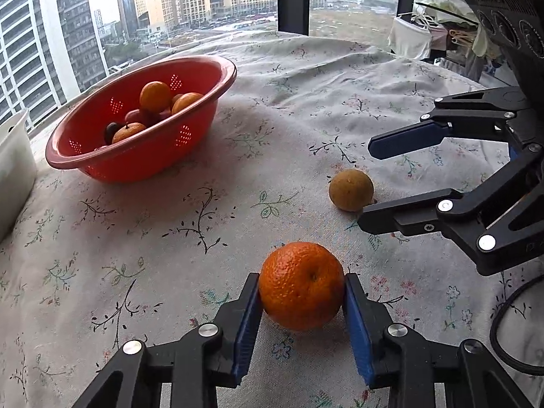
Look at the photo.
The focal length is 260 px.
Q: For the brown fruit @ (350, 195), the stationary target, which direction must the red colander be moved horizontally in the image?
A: right
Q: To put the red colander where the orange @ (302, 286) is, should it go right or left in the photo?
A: right
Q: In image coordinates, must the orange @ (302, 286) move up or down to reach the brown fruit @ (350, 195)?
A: up
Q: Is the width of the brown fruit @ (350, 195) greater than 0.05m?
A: no
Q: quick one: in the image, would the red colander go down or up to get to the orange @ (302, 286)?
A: down
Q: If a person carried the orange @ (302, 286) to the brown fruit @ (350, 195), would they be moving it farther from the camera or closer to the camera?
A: farther
